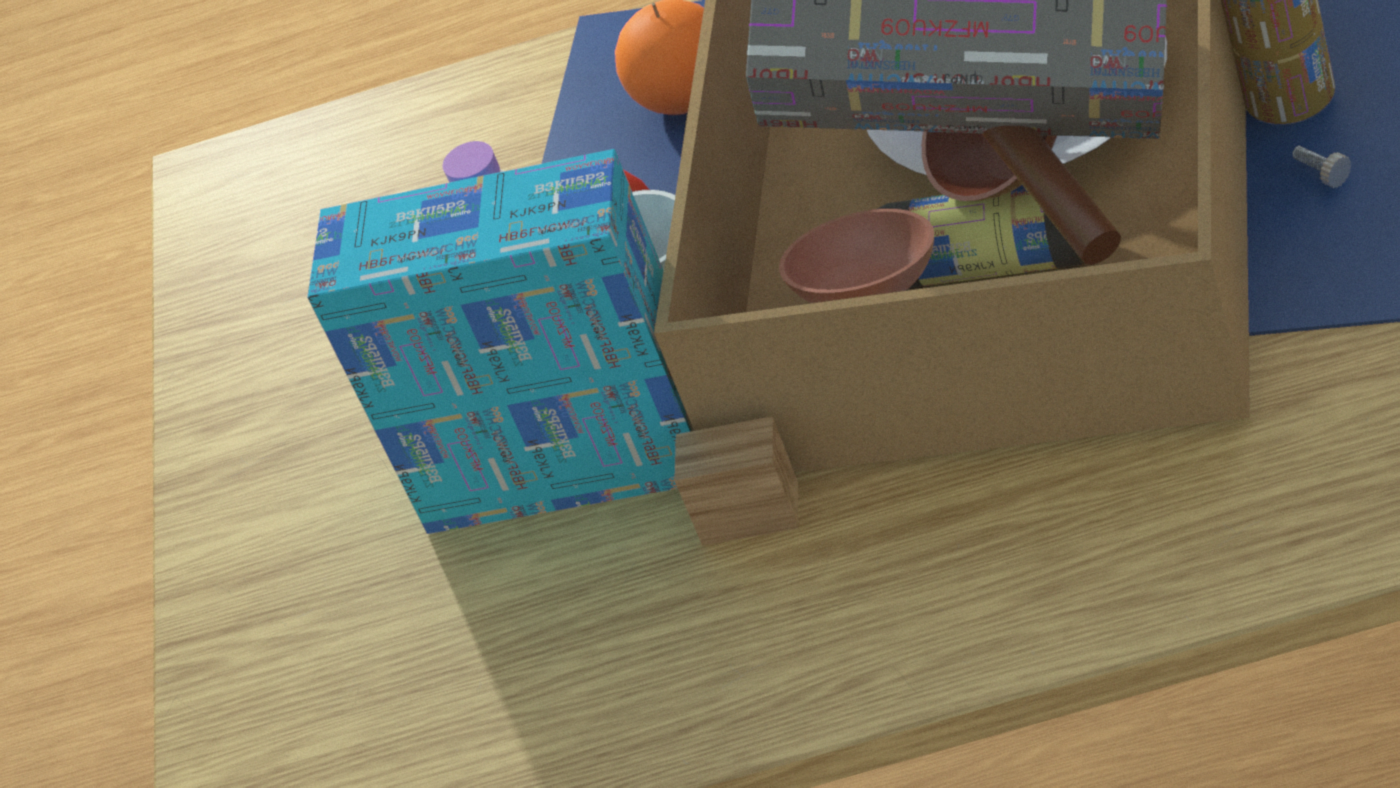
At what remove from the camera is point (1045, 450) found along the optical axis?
1852 millimetres

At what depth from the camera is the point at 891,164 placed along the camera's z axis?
204.3cm

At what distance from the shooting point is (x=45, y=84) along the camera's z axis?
345.4 centimetres

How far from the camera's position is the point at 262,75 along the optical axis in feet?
11.02

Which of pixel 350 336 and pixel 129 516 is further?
pixel 129 516

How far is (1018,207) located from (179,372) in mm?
546

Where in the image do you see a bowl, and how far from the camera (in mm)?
(858, 255), 1922 mm

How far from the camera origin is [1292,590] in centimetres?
173.5

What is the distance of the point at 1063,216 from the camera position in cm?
183.3

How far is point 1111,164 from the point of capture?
1.99m

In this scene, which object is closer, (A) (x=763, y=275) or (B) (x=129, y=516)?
(A) (x=763, y=275)

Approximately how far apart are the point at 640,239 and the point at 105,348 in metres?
1.39

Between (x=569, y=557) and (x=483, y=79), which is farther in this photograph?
(x=483, y=79)

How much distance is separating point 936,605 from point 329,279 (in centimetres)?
36.7

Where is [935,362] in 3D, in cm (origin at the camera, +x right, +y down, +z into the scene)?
(12.6, -1.7, 181.6)

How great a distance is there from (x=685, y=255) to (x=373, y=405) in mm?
191

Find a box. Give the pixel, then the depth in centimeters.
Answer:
(504, 339), 182.9 centimeters

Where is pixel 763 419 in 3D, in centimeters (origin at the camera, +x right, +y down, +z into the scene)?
(3.5, 1.4, 185.1)

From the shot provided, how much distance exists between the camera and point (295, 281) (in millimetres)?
2134
